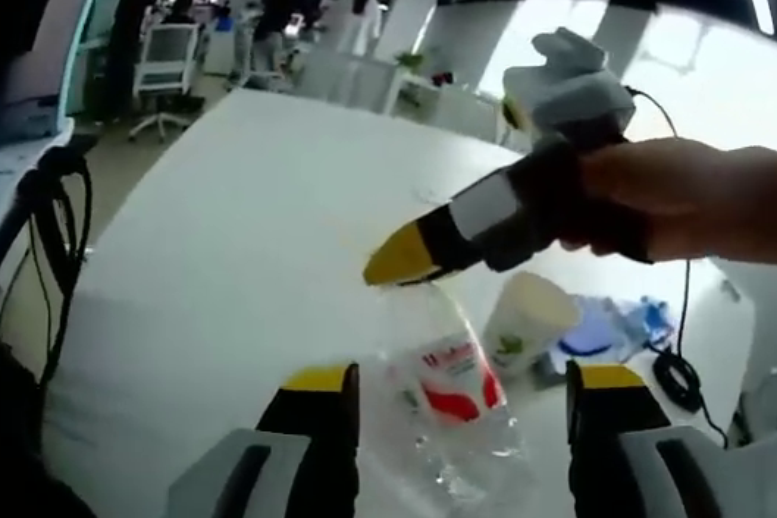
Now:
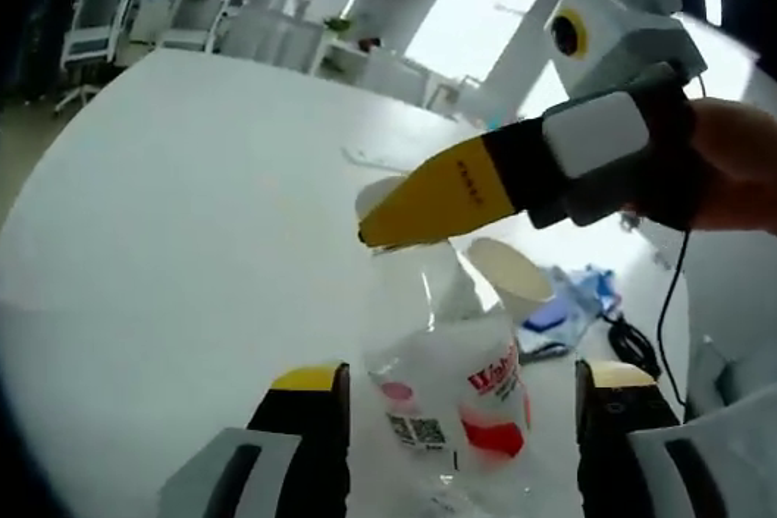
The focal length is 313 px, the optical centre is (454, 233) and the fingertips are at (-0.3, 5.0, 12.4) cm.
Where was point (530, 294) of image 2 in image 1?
[557, 321]
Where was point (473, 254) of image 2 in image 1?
[511, 287]
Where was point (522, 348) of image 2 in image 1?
[554, 368]
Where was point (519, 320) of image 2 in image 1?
[550, 344]
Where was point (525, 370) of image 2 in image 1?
[555, 389]
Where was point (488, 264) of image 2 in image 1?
[524, 296]
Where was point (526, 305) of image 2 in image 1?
[553, 331]
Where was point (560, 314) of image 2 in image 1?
[605, 342]
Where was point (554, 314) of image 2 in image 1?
[597, 342]
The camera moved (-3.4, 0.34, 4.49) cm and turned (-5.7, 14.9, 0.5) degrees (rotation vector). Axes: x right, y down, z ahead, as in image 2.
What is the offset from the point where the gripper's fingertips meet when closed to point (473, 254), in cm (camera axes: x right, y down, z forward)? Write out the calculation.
In image 1: (511, 287)
Lens distortion: small
Without the rotation = (511, 287) rotated by (5.7, -14.9, -0.5) degrees = (429, 255)
Disparity in x = 429 − 473 = -44 px
Pixels from centre = 429 − 454 = -25 px
Depth = (focal length × move right − pixels from centre × move ahead) ÷ disparity = (313 × (-3.4) − (-25) × 4.49) ÷ (-44) = (-1064.2 − (-112.25)) ÷ (-44) = -951.95 ÷ (-44) = 21.6 cm
Right of the camera = (x − centre x) × depth ÷ focal length = (473 − 454) × 21.6 ÷ 313 = 1.3 cm
Down from the camera = (y − centre y) × depth ÷ focal length = (254 − 233) × 21.6 ÷ 313 = 1.4 cm
Offset = (right, down, depth) − fingertips = (1.3, 1.4, 21.6) − (-0.3, 5.0, 12.4) = (1.6, -3.6, 9.2) cm
Between the fingers? no
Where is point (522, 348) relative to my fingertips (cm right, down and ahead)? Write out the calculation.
In image 1: (554, 368)
Lens distortion: too large to triangulate
Depth ≈ 25.4 cm
Right of the camera ≈ 5.9 cm
Down from the camera ≈ 10.0 cm
Offset = (right, down, depth) − fingertips = (5.9, 10.0, 25.4) − (-0.3, 5.0, 12.4) = (6.2, 5.0, 13.0) cm
Between the fingers? no
